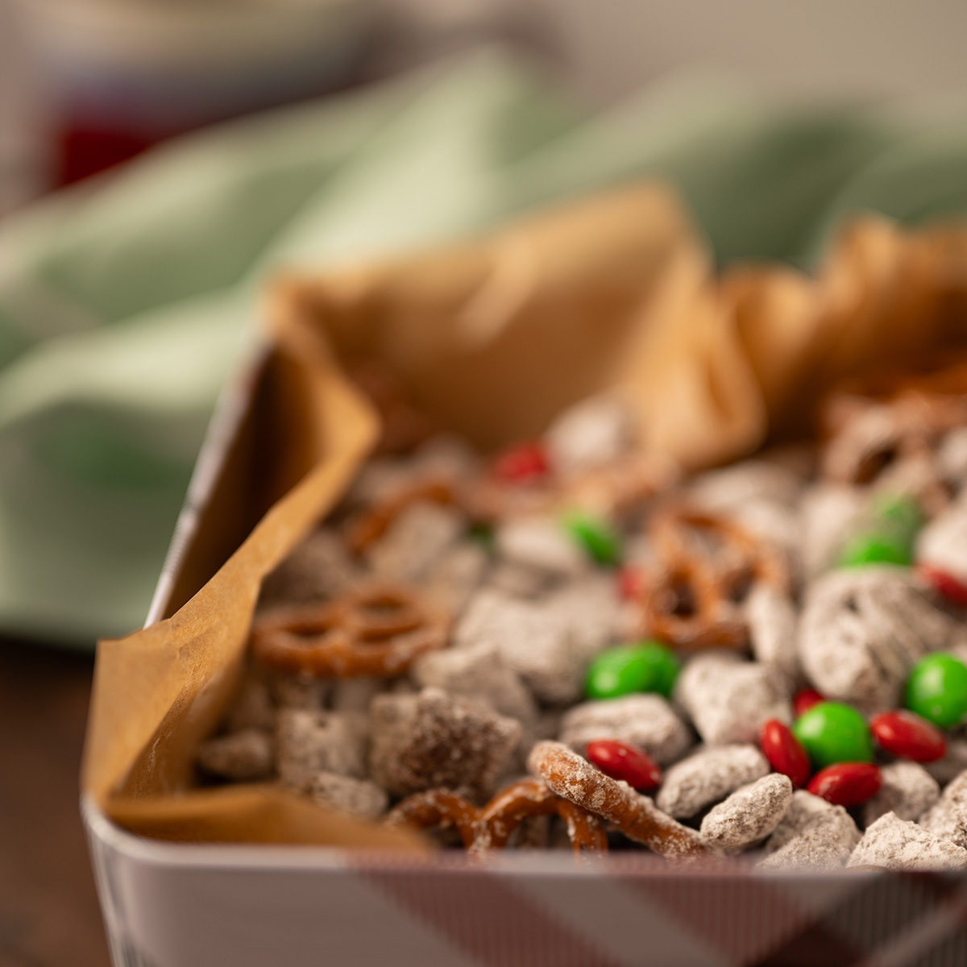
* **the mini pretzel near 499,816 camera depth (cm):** 23
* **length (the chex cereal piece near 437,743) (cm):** 2
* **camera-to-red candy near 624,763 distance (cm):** 24
